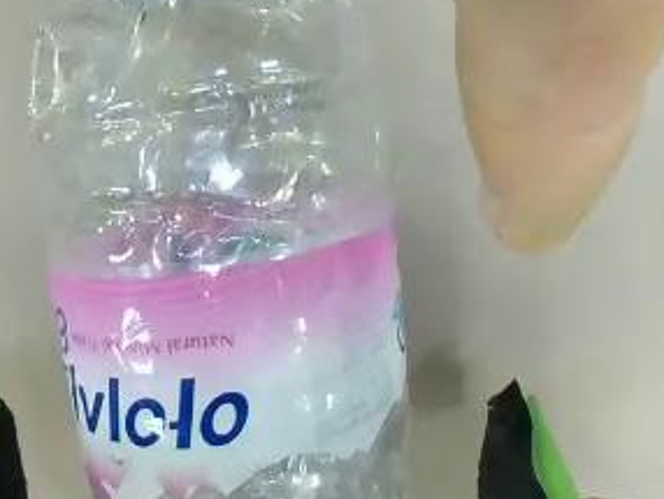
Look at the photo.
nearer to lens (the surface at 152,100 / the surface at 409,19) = the surface at 152,100
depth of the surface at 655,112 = 15.3 centimetres
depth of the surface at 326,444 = 10.8 centimetres
